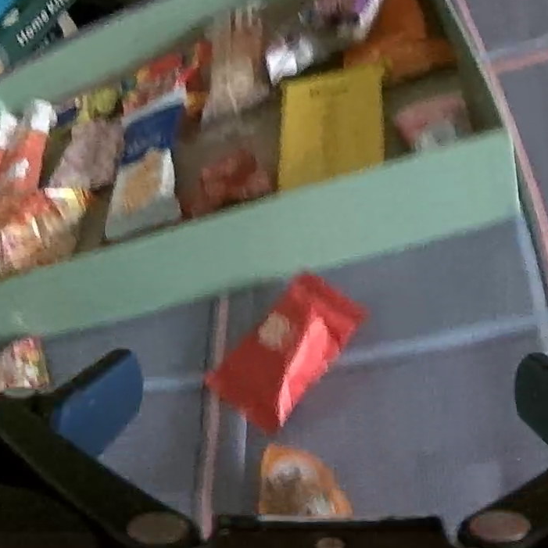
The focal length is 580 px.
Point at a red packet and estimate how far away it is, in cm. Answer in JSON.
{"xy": [288, 357], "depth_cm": 24.4}
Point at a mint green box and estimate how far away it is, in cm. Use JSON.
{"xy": [225, 248], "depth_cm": 26.9}
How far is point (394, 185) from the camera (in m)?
0.246
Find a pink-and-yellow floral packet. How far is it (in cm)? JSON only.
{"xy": [14, 365], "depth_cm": 30.1}
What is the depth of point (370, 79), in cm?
31.9
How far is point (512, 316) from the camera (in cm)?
24.2
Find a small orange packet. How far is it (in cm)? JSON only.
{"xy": [301, 482], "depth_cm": 21.0}
